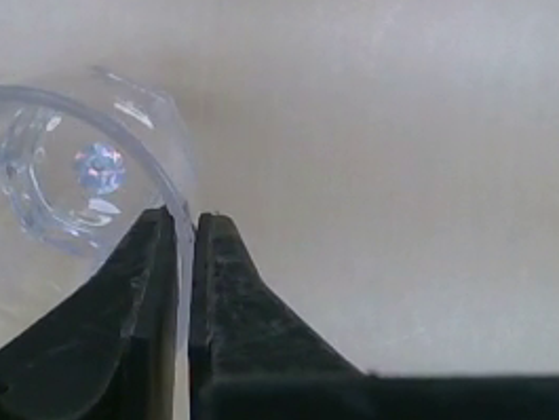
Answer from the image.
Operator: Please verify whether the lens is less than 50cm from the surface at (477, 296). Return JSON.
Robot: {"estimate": true}
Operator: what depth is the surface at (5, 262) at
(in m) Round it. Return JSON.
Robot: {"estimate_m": 0.27}
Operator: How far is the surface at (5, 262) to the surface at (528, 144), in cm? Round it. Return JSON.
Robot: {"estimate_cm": 19}
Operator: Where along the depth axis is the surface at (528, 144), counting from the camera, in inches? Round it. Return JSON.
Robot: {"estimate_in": 12}
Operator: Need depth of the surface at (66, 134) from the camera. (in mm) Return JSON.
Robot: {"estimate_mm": 267}
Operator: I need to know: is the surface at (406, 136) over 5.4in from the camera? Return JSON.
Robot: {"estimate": true}
